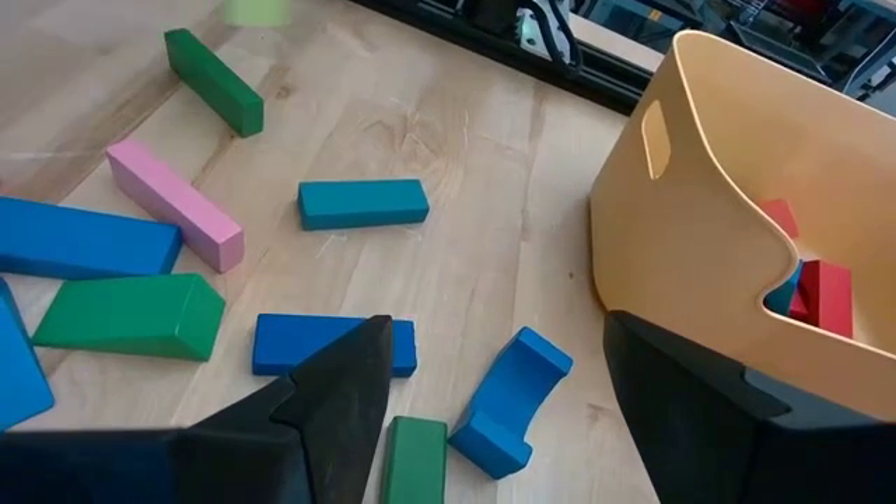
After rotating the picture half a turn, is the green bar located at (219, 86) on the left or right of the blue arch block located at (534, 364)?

right

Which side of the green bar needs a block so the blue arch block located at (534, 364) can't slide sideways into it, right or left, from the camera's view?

right

